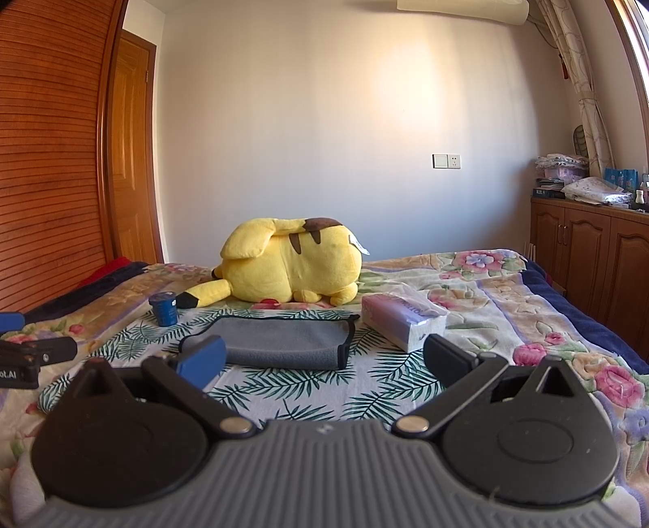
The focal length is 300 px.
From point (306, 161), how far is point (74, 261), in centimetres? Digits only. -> 131.3
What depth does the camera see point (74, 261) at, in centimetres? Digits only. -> 72.0
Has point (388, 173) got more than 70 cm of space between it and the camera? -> Yes
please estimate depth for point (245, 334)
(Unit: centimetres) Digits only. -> 54.0
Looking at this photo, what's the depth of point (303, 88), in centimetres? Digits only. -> 154.7
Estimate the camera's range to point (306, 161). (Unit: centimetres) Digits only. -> 165.7
